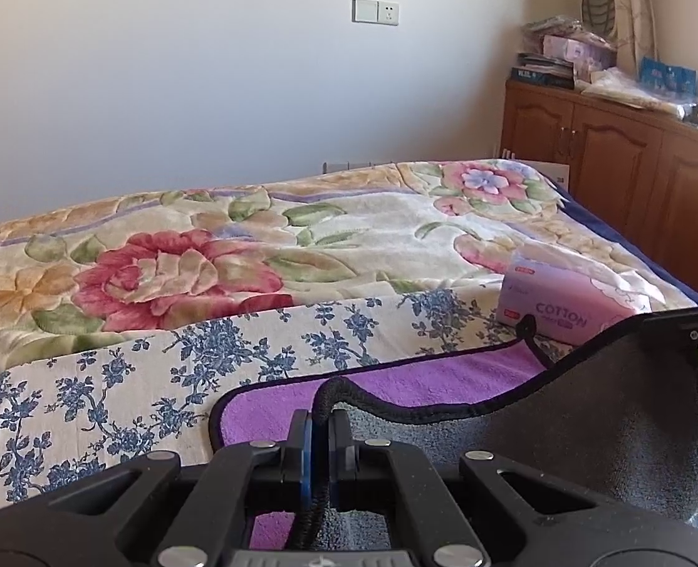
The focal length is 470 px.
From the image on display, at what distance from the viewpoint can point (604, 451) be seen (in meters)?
0.206

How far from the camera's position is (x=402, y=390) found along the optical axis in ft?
1.166

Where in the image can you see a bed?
[6,280]

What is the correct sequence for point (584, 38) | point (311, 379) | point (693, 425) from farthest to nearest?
point (584, 38), point (311, 379), point (693, 425)

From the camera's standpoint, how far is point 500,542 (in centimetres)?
6.8

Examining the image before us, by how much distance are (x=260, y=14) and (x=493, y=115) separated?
39.21 inches

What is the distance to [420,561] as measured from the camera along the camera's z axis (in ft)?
0.192

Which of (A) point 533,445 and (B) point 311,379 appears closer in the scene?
(A) point 533,445

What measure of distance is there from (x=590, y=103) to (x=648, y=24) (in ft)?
1.622

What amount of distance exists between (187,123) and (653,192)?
4.839 feet

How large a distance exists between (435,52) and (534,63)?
407 mm

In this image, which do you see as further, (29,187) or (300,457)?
(29,187)

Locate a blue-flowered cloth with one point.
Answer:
(119, 381)

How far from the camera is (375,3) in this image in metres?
1.424

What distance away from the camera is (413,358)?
39.5 cm

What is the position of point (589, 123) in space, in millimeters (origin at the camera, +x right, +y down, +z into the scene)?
(814, -551, 1366)

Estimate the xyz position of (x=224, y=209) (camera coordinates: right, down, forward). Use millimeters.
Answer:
(-202, -123, 740)

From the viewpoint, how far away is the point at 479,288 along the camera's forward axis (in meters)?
0.514

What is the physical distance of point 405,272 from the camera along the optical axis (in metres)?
0.588
